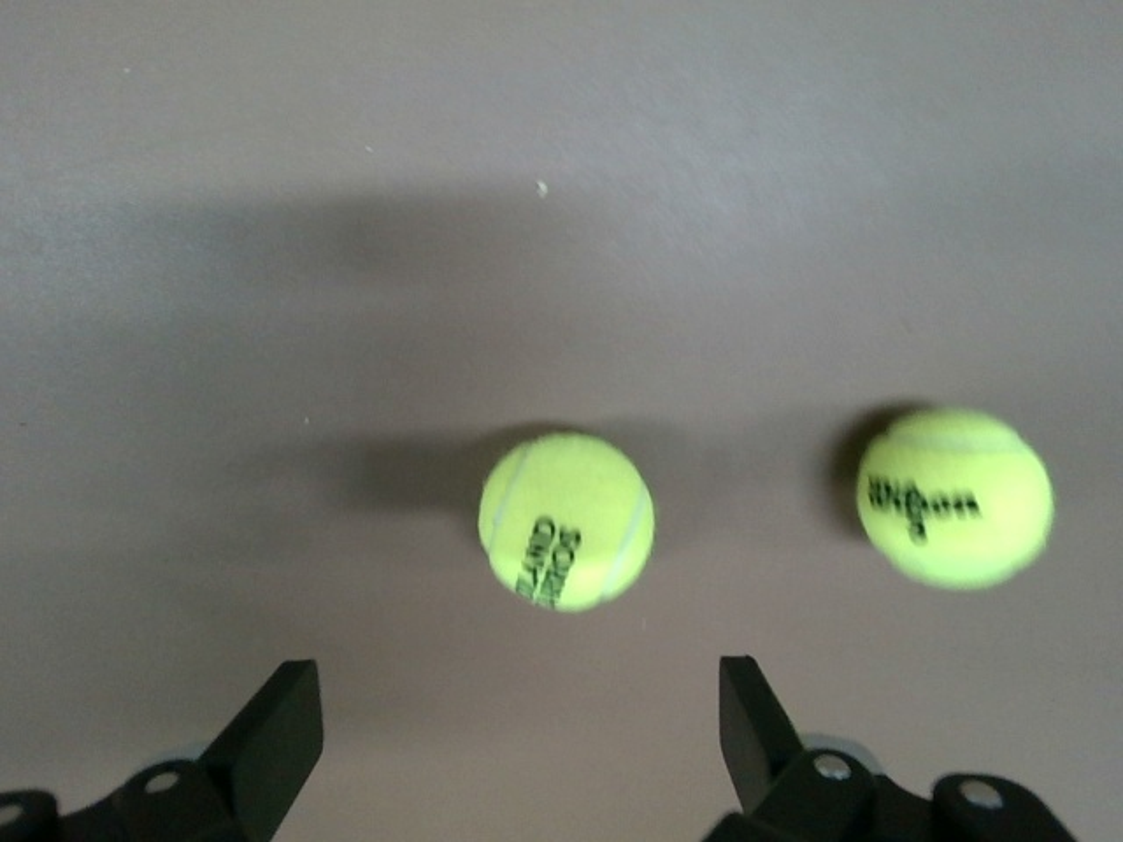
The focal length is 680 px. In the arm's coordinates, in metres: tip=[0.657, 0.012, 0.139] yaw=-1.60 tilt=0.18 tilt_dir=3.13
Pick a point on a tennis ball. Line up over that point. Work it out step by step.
Tennis ball: at (567, 509)
Going straight down, the gripper lands at: (531, 534)
Error right in the picture ≈ 0.013 m
Error up in the picture ≈ 0.008 m
Picture right, in the arm's axes = (cos(yaw), sin(yaw)) = (cos(-1.60), sin(-1.60)) = (-0.029, -1.000)
Picture up, in the arm's axes = (-sin(yaw), cos(yaw)) = (1.000, -0.029)
Move = error right * picture right + error up * picture up = 0.013 * (-0.029, -1.000) + 0.008 * (1.000, -0.029) = (0.008, -0.013) m
Goal = tip + move = (0.657, 0.012) + (0.008, -0.013) = (0.665, -0.001) m
Distance to move = sqrt(0.008^2 + (-0.013)^2) = 0.015 m
Already lined up (within 0.02 m)? 0.015 < 0.02, so yes
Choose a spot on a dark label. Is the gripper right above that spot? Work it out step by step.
Dark label: at (890, 495)
Going straight down, the gripper lands at: (531, 534)
Error right in the picture ≈ 0.133 m
Error up in the picture ≈ 0.005 m
Picture right, in the arm's axes = (cos(yaw), sin(yaw)) = (cos(-1.60), sin(-1.60)) = (-0.029, -1.000)
Picture up, in the arm's axes = (-sin(yaw), cos(yaw)) = (1.000, -0.029)
Move = error right * picture right + error up * picture up = 0.133 * (-0.029, -1.000) + 0.005 * (1.000, -0.029) = (0.001, -0.133) m
Goal = tip + move = (0.657, 0.012) + (0.001, -0.133) = (0.658, -0.121) m
Distance to move = sqrt(0.001^2 + (-0.133)^2) = 0.133 m
Lined up (within 0.02 m)? 0.133 >= 0.02, so no
